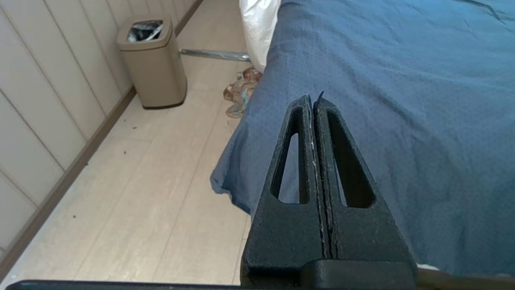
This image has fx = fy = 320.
width across the bin:
20.2 cm
approx. length of the bin:
37.6 cm
